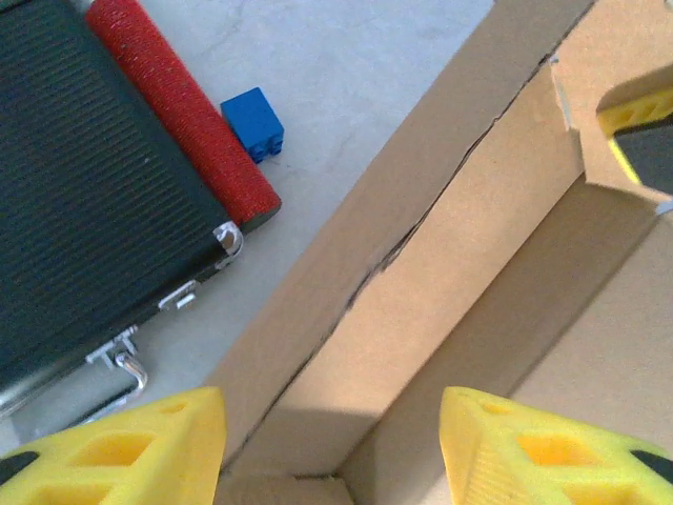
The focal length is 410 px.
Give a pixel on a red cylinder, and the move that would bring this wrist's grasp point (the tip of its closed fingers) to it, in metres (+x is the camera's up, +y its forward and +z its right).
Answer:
[180, 105], offset (0.136, 0.186, -0.103)

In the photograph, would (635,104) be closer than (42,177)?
Yes

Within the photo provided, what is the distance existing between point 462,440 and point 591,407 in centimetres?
23.7

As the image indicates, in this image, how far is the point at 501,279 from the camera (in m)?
0.277

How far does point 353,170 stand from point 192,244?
151 millimetres

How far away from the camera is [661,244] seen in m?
0.247

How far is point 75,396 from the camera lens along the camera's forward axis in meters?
0.274

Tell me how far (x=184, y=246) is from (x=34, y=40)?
151 mm

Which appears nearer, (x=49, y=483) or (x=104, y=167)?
(x=49, y=483)

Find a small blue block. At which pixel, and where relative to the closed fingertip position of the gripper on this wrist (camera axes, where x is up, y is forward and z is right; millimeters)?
(253, 125), offset (126, 201, -55)

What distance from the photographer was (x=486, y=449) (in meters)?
0.068

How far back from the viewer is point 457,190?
21.5cm

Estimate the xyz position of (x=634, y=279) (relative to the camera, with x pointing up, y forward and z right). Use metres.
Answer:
(-0.016, 0.250, 0.186)

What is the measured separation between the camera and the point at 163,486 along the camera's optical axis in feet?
0.202

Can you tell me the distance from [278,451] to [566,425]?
0.203m

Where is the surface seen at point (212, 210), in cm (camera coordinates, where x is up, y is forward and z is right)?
(2.6, 24.6, -7.0)

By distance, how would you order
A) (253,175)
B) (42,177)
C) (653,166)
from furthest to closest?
(253,175) > (42,177) > (653,166)

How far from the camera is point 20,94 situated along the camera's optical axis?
9.25 inches

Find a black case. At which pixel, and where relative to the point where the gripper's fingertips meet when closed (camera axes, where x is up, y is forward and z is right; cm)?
[85, 189], offset (7.2, 14.1, -14.1)

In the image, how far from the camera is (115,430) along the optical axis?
0.071 m
